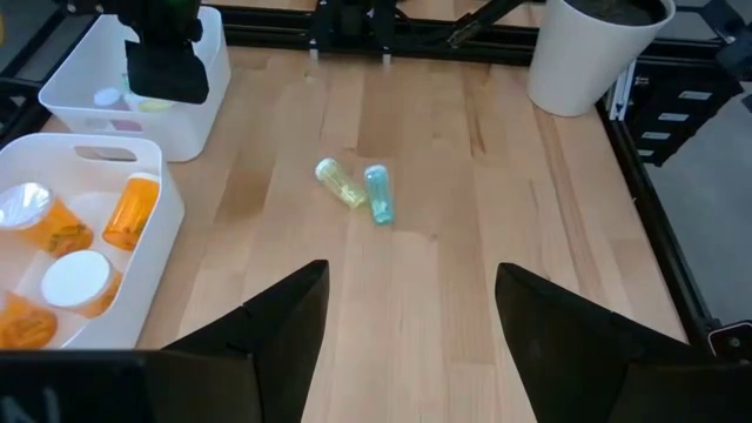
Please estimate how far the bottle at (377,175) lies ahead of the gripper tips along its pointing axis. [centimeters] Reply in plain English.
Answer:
The remaining forward travel before the fingers are even with the bottle at (377,175) is 30.9 centimetres.
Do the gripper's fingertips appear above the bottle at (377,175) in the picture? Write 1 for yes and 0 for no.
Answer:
0.
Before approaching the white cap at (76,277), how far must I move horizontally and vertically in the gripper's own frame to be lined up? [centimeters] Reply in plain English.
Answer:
The alignment correction needed for the white cap at (76,277) in the tool frame is 24.0 centimetres left and 8.7 centimetres down.
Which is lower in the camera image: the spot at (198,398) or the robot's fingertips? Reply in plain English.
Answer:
The spot at (198,398) is lower in the camera image.
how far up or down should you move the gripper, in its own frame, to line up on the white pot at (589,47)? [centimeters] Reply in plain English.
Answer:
The TCP, moving up or down in the gripper's frame to center on the white pot at (589,47), needs to go 8.9 centimetres up.
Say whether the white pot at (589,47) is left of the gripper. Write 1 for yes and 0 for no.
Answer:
0
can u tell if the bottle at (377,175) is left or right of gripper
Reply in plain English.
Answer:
The bottle at (377,175) is positioned to the gripper's left.
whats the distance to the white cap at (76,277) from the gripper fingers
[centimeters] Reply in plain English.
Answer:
The distance separating the white cap at (76,277) from the fingertips is 29.9 centimetres.
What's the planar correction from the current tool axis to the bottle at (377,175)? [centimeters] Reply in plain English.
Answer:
To line the gripper up with the bottle at (377,175) in its own frame, it should move 1.3 centimetres left and 4.5 centimetres down.
